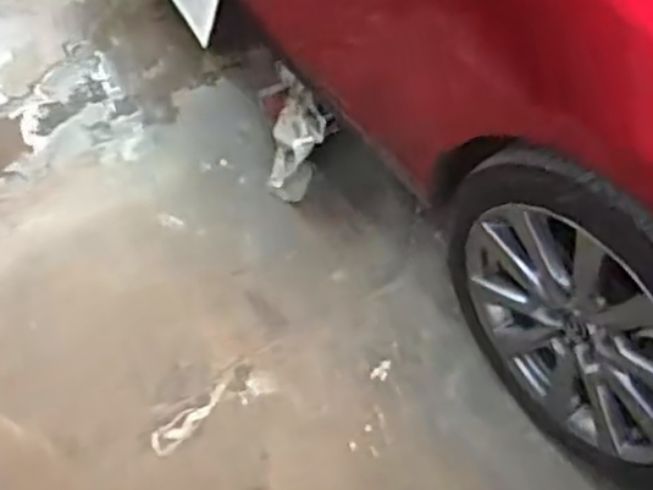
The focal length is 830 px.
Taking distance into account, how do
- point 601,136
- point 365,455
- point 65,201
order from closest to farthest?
point 601,136 → point 365,455 → point 65,201

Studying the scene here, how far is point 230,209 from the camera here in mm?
1843

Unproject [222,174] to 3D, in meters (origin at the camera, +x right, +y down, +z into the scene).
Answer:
(-0.239, -0.163, 1.895)

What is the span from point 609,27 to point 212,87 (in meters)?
1.117

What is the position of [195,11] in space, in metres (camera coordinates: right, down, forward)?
(-0.290, -0.518, 1.823)

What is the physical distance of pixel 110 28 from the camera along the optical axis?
2128 millimetres

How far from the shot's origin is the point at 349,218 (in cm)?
183.7

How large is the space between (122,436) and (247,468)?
244mm

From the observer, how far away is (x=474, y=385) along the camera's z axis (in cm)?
167.3

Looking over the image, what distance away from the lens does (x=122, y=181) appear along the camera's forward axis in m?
1.882

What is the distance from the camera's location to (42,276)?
1.724 m

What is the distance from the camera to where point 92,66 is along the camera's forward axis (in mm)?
2052

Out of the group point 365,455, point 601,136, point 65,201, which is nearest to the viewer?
point 601,136

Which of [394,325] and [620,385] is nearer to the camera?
[620,385]

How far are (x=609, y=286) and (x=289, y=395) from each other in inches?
25.96

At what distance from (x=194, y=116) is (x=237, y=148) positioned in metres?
0.157

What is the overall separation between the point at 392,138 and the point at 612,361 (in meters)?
1.011

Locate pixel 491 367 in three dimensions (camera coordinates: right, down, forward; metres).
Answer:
(0.330, 0.245, 1.670)

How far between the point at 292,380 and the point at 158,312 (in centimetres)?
30.5

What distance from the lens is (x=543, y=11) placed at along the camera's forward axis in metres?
1.288

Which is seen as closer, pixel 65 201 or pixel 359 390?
pixel 359 390

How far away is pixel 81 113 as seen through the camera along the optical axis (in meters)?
1.975

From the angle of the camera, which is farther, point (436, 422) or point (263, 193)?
point (263, 193)
